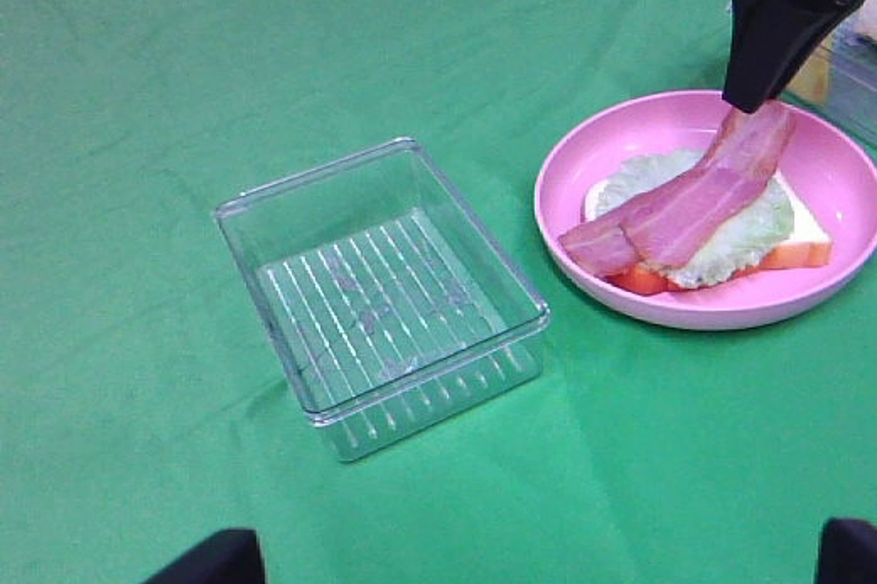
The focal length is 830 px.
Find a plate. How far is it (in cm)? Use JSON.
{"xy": [833, 176], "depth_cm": 53.4}
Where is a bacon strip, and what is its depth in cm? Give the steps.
Pixel: (658, 230)
Endpoints: (592, 272), (793, 123)
Span in pixels = √((793 - 592)² + (272 - 123)²) = 250 px
Real span ≈ 15.1 cm
Distance from the camera = focal length · real span / span in pixels = 830 · 15.1 / 250 = 50.1 cm
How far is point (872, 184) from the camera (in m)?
0.508
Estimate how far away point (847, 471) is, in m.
0.413
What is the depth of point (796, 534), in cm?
39.3
